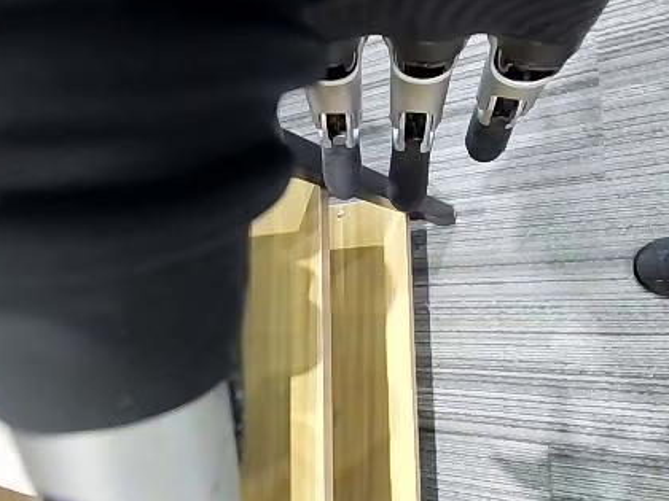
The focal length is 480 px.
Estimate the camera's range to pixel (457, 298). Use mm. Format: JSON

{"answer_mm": 584}

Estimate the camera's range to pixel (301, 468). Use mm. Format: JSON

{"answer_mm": 374}

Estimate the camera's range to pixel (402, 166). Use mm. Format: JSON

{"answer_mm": 170}

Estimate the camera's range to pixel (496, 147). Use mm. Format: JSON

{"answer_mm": 160}

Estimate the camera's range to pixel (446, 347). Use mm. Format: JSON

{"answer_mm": 589}

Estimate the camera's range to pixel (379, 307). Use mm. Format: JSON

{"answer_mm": 538}

